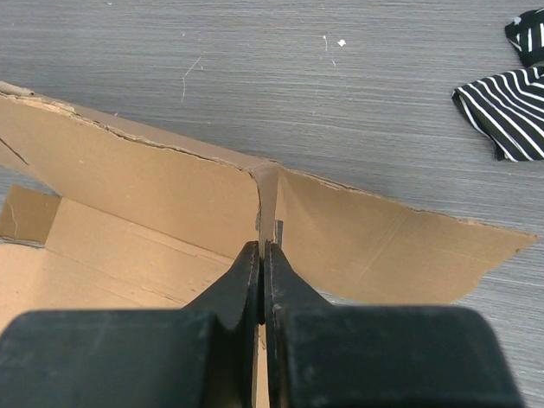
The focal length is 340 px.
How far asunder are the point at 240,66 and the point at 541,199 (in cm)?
32.1

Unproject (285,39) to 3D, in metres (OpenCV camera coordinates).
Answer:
(0.015, -0.179, 0.369)

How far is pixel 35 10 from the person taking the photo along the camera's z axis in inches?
16.59

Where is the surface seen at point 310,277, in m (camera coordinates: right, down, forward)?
(0.034, 0.065, 0.302)

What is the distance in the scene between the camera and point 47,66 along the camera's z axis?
40.6 centimetres

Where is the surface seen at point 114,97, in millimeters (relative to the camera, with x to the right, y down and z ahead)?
(-181, -123, 386)

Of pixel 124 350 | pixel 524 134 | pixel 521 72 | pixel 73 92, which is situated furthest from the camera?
pixel 73 92

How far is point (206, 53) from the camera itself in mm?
379

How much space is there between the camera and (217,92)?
1.212 ft

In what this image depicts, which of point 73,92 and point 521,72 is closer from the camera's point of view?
point 521,72

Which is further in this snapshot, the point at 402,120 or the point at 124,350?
the point at 402,120

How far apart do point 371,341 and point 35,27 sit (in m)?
0.545

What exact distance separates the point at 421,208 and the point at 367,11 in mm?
217

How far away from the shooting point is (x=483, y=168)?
12.63 inches

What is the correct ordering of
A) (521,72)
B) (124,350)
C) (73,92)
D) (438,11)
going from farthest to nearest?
1. (73,92)
2. (438,11)
3. (521,72)
4. (124,350)

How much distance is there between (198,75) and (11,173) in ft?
0.815

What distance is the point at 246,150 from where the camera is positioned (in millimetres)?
355

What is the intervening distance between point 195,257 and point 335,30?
279mm

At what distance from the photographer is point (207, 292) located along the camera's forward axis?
0.090 meters

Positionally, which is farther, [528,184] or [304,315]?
[528,184]

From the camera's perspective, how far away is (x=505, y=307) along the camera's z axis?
0.299 metres

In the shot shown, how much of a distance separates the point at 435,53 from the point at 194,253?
1.035 ft

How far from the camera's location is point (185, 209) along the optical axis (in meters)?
0.270
